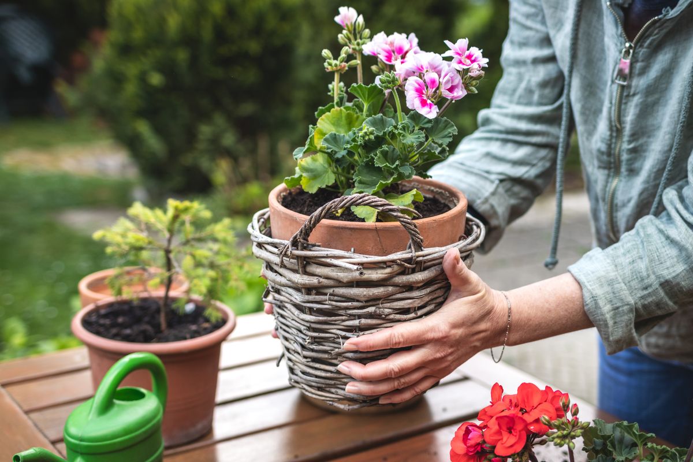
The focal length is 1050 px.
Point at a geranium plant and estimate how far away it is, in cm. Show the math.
Position in the image: (374, 121)
Edges: (314, 192), (457, 40)
Size in pixels = sqrt((457 - 314)^2 + (192 - 40)^2) = 209 px
Actual size: about 20.3 cm
Distance = focal length * actual size / size in pixels = 1050 * 20.3 / 209 = 102.0 cm
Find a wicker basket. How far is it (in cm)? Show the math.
Position in the image: (347, 295)
Edges: (279, 337), (470, 217)
Size in pixels = sqrt((470 - 279)^2 + (337 - 217)^2) = 226 px
Actual size: about 21.4 cm
Distance = focal length * actual size / size in pixels = 1050 * 21.4 / 226 = 99.4 cm
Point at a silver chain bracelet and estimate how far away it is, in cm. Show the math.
Position in the image: (506, 333)
Edges: (496, 363), (509, 298)
Size in pixels = sqrt((509 - 496)^2 + (363 - 298)^2) = 66 px
Actual size: about 6.7 cm
Distance = focal length * actual size / size in pixels = 1050 * 6.7 / 66 = 106.6 cm
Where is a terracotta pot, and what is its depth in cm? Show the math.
Position in the image: (376, 231)
Edges: (272, 228), (465, 218)
Size in pixels = sqrt((465 - 272)^2 + (228 - 218)^2) = 193 px
Actual size: about 18.4 cm
Distance = focal length * actual size / size in pixels = 1050 * 18.4 / 193 = 100.1 cm
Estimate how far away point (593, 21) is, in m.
1.190
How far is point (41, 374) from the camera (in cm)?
131.5
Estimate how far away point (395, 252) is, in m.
0.987
